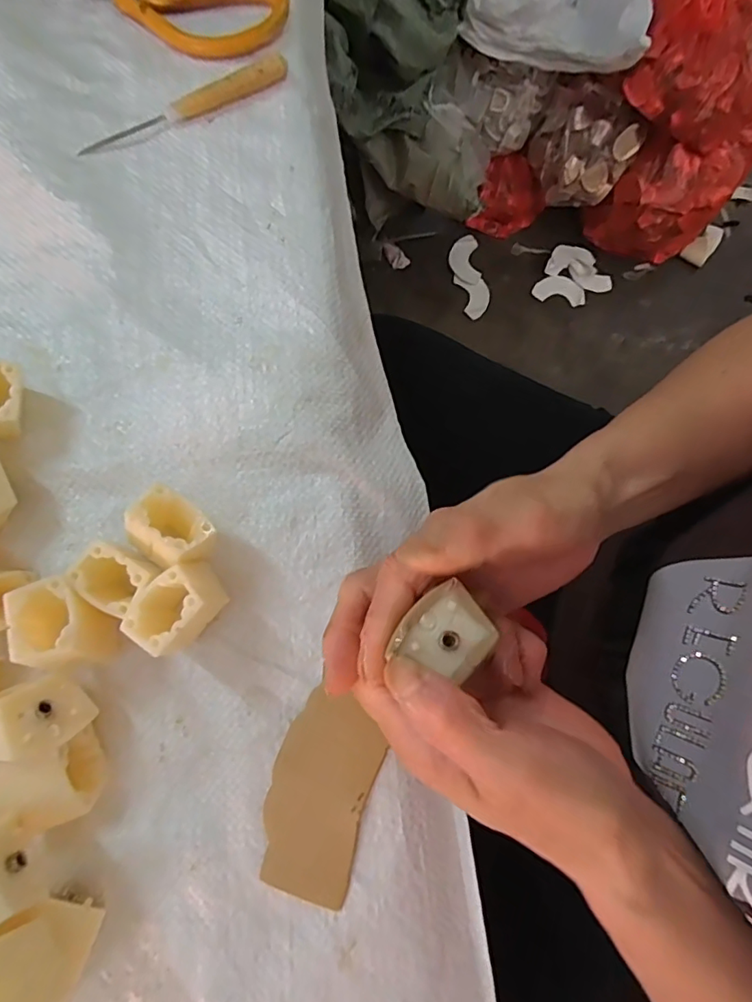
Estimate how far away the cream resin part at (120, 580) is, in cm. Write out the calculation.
Edges: (133, 552), (91, 604)
Actual span: about 3.2 cm
Span in the image = sqrt((133 - 91)^2 + (604 - 552)^2) = 67 px
Focal length: about 520 px
Distance = focal length * actual span / span in the image = 520 * 3.2 / 67 = 24.8 cm
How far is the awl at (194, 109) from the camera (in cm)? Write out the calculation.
Edges: (78, 156), (282, 57)
Actual span: about 13.7 cm
Span in the image = sqrt((282 - 78)^2 + (156 - 57)^2) = 227 px
Distance = focal length * actual span / span in the image = 520 * 13.7 / 227 = 31.4 cm
